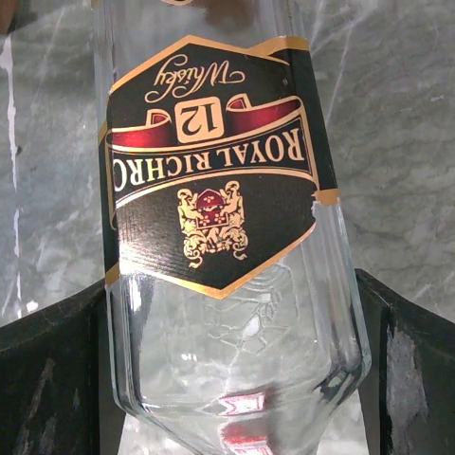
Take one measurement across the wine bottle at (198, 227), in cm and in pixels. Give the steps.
Physical size ≈ 6.1 cm
Edge pixels: (103, 232), (342, 220)
Apparent size = √((342 - 103)² + (232 - 220)²) = 239 px
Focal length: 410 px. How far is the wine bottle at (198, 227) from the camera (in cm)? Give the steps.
Depth = focal length × physical size / apparent size = 410 × 6.1 / 239 = 10.5 cm
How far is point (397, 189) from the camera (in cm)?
23.0
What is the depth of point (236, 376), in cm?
9.7
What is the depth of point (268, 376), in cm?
9.8
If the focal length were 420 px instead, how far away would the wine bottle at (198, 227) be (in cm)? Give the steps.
Depth = focal length × physical size / apparent size = 420 × 6.1 / 239 = 10.7 cm
